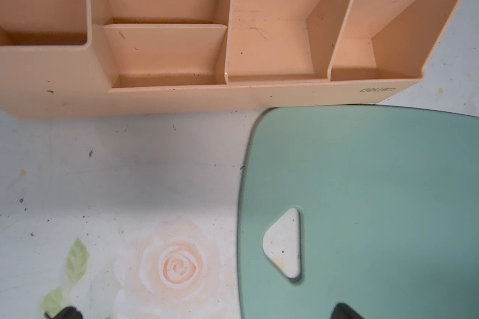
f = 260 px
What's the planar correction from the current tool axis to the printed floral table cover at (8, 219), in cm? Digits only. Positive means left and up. 15.0, -3.9
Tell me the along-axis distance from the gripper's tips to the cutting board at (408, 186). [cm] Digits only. 14.2
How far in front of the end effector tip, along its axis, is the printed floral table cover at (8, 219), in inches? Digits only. 3.6
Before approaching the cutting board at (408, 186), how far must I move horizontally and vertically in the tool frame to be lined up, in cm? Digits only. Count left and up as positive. -19.0, -4.6
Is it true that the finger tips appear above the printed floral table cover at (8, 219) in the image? no
